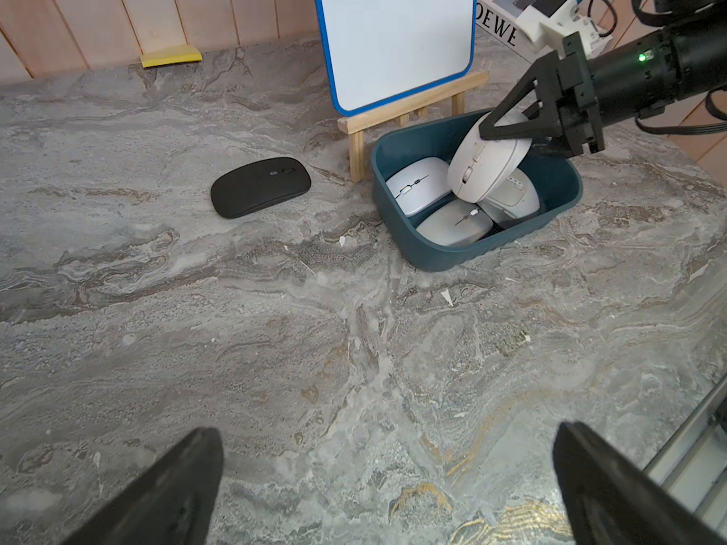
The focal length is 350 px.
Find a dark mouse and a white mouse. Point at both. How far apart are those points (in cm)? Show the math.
Dark mouse: at (268, 181), depth ≈ 40.0 cm
White mouse: at (483, 164), depth ≈ 35.7 cm
Offset across the image ≈ 23.1 cm
Depth offset = 40.0 − 35.7 = 4.3 cm
Total distance = √(offset across the image² + depth offset²) = √(23.1² + 4.3²) = 23.5 cm
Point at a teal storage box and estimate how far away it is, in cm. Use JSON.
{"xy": [402, 146], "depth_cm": 42.7}
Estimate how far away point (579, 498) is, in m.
0.084
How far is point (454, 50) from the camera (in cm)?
42.8
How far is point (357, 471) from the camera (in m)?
0.288
